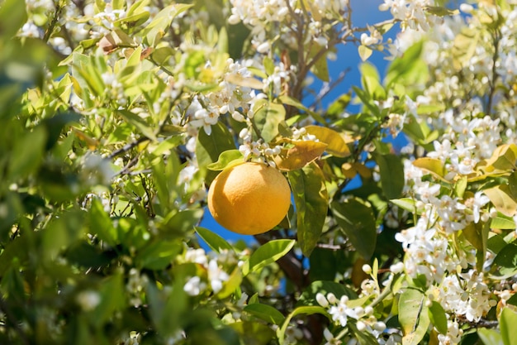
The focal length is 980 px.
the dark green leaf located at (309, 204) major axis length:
9.2 centimetres
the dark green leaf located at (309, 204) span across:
3.3 centimetres
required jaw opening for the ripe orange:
7.6 centimetres
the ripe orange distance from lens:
89.6 centimetres
